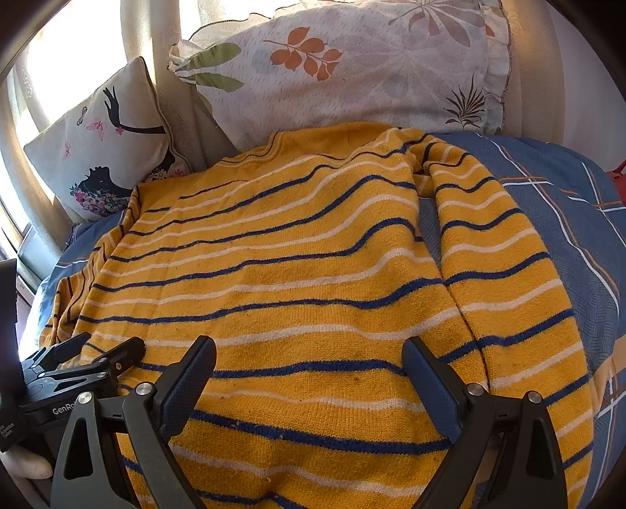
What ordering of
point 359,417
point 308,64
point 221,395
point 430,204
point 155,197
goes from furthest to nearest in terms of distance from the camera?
point 155,197, point 308,64, point 430,204, point 221,395, point 359,417

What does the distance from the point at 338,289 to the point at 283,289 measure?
3.4 centimetres

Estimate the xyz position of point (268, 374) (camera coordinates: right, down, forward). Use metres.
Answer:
(-0.021, 0.056, 0.116)

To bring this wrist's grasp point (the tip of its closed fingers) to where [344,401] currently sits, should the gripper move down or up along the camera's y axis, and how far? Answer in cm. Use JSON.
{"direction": "down", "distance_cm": 2.0}

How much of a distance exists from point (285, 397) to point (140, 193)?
1.265 ft

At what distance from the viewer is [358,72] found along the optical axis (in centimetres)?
21.3

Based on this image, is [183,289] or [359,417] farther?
[183,289]

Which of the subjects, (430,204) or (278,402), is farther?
(430,204)

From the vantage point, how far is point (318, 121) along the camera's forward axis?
0.278 m

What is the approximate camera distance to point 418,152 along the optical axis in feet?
0.681

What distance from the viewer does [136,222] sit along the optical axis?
0.842 feet

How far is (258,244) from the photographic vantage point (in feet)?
0.609

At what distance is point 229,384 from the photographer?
0.384ft

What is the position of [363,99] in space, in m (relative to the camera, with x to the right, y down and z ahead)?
(0.068, -0.212, 0.244)

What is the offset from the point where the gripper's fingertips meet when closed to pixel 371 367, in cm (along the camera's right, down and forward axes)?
(2.7, 0.9, -2.8)

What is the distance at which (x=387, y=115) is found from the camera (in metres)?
0.260

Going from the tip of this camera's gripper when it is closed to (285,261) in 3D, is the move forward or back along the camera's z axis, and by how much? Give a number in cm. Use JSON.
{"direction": "forward", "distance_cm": 3.7}

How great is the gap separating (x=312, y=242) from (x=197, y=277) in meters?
0.096

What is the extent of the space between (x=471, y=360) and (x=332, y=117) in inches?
12.05

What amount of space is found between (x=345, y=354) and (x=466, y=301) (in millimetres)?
70

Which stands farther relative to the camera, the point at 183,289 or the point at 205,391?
the point at 183,289

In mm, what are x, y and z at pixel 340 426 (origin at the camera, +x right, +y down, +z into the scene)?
(12, 62, 78)

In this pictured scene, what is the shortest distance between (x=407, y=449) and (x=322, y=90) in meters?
0.336

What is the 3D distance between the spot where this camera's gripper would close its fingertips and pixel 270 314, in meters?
0.027

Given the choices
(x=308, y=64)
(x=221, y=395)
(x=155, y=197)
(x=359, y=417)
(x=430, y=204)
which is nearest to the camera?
(x=359, y=417)

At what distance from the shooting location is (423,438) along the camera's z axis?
0.071m

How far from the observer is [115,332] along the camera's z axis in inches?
6.40
